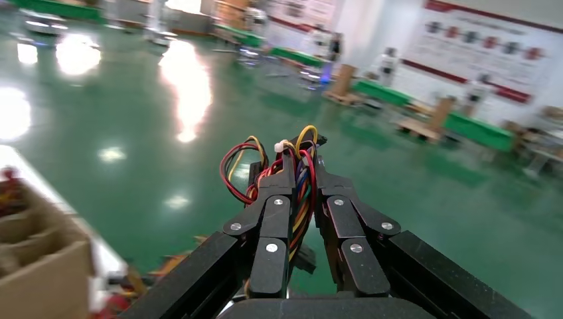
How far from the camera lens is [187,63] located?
5842 mm

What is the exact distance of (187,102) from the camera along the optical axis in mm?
4032

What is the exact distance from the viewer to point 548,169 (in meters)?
4.545

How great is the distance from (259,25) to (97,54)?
166.32 inches

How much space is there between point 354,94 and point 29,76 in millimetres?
5073

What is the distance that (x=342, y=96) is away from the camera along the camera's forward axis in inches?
230.34

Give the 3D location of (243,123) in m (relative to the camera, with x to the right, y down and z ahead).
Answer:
(-0.539, -0.518, 3.889)

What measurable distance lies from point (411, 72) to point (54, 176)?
6.099m

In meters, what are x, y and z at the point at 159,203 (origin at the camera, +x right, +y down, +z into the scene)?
(-0.921, 0.301, 2.148)

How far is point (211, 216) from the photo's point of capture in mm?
2165

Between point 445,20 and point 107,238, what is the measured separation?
6443mm

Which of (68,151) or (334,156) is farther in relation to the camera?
(334,156)

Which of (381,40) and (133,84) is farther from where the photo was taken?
(381,40)

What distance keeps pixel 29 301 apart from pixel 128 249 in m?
1.386

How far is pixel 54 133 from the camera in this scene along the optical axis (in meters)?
2.555

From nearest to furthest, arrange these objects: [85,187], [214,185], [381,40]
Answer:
[85,187] < [214,185] < [381,40]

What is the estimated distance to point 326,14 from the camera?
6.722 metres

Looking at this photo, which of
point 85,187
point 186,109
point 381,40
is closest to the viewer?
point 85,187

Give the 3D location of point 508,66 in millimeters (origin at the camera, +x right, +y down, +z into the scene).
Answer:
(4008, -1703, 5099)

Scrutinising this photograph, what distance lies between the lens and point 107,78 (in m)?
4.003

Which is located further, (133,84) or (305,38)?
(305,38)

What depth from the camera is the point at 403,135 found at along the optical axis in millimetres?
4711

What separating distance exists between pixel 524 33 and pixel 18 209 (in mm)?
6818
